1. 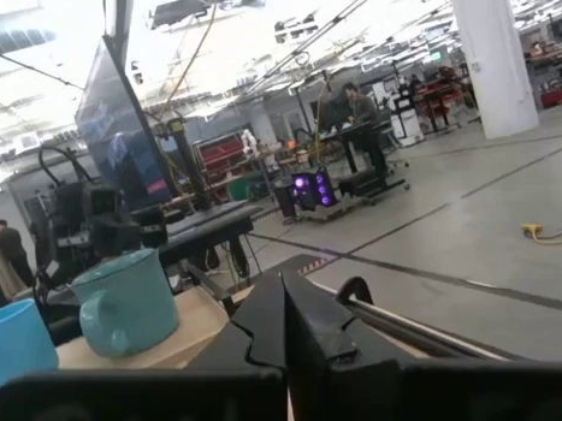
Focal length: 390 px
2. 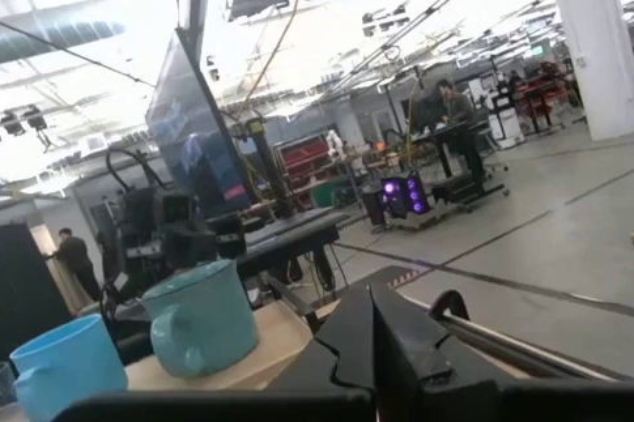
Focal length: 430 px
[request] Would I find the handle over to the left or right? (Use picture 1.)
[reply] left
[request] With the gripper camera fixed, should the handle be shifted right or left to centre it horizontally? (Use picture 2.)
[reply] right
